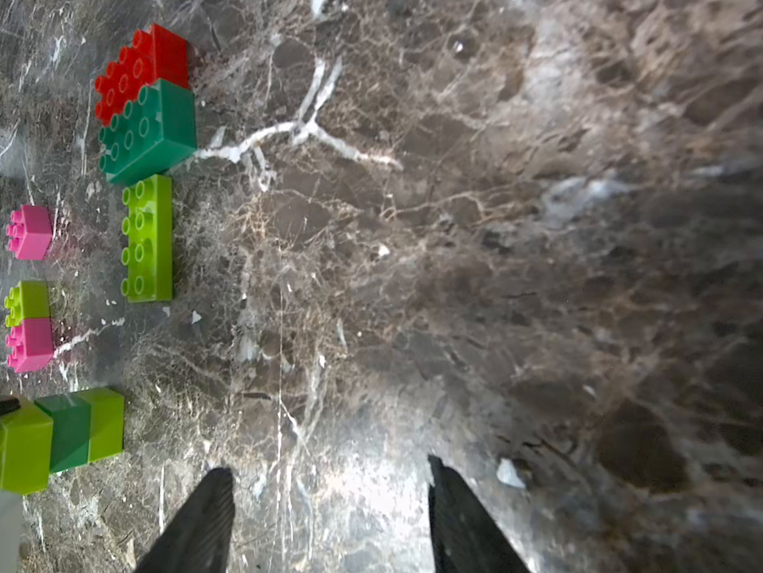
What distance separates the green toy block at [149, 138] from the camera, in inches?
8.0 inches.
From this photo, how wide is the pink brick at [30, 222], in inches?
1.6 inches.
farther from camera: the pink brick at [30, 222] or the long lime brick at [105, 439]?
The pink brick.
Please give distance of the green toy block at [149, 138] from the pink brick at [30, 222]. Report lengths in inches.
8.2 inches.
